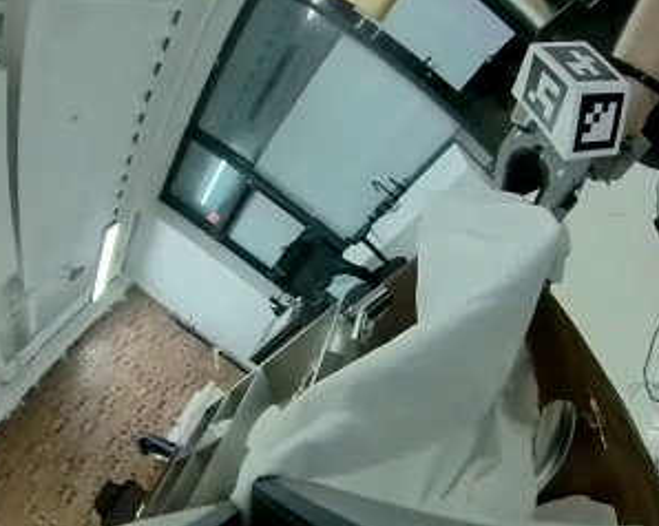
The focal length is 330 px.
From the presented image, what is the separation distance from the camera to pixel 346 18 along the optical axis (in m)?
2.479

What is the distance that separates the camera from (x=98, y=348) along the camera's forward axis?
330.9cm

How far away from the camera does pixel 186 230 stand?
3.631 metres

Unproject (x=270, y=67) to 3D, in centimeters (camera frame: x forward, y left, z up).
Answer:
(278.3, 43.9, 173.4)

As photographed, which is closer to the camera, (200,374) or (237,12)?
(237,12)

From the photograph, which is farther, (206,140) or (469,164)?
(206,140)

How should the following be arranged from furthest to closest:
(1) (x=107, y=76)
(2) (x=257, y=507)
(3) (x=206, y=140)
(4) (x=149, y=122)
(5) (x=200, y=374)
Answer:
(5) (x=200, y=374)
(3) (x=206, y=140)
(4) (x=149, y=122)
(1) (x=107, y=76)
(2) (x=257, y=507)

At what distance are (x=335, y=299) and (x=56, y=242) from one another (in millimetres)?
2522

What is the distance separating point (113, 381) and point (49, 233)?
1.983 metres

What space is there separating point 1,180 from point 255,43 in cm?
232.5

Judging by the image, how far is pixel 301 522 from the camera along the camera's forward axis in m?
0.072

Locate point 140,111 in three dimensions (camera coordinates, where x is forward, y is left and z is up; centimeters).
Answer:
(263.8, 161.9, 144.5)

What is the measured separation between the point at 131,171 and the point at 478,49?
3320 millimetres

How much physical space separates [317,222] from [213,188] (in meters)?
1.201

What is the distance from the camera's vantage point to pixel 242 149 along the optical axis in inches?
128.36

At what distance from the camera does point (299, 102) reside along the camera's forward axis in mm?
2921

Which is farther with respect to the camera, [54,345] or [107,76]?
[54,345]

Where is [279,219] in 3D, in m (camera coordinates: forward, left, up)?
(3.595, 0.520, 0.471)

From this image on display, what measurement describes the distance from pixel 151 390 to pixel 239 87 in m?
3.507

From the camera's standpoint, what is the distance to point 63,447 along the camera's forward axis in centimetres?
242.3

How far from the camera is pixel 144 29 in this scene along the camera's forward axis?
1.968 metres

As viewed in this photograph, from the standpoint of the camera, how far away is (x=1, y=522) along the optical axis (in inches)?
61.93

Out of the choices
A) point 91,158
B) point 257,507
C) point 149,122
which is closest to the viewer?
point 257,507
